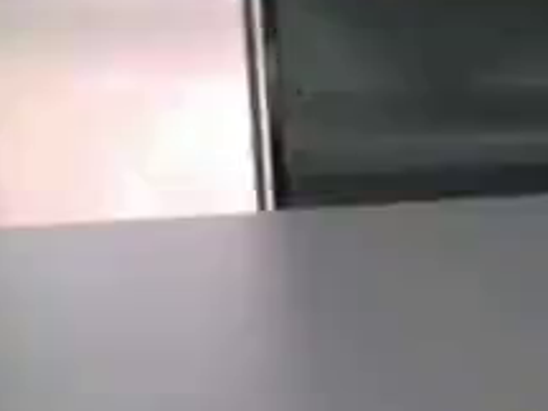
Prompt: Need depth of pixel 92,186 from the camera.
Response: Around 1.750 metres

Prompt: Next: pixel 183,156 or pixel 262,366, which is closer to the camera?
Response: Pixel 262,366

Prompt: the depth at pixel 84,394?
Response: Around 0.361 metres

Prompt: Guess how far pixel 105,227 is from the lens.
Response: Around 0.599 metres

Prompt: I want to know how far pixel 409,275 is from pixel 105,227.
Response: Around 0.226 metres

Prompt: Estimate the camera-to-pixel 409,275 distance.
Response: Around 0.476 metres

